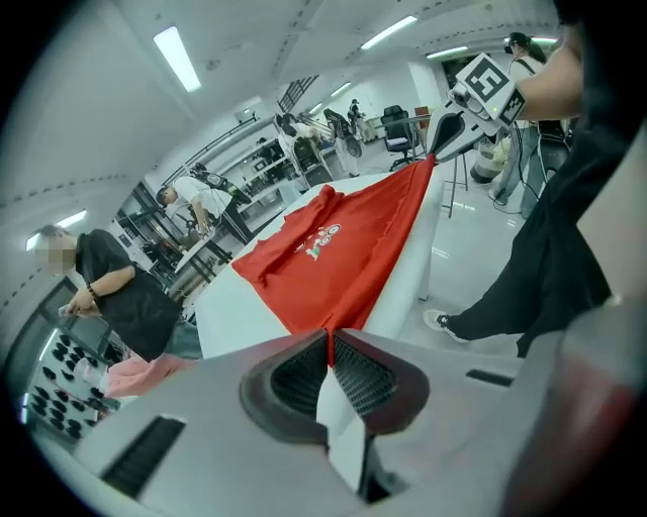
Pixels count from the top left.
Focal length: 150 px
Which one is closer to the lens, point (277, 331) or point (277, 272), in this image?
point (277, 331)
please estimate depth for point (298, 324)
Answer in mm. Number only.
220
Does the gap between the lens and point (395, 149) exceed 3700mm?
No
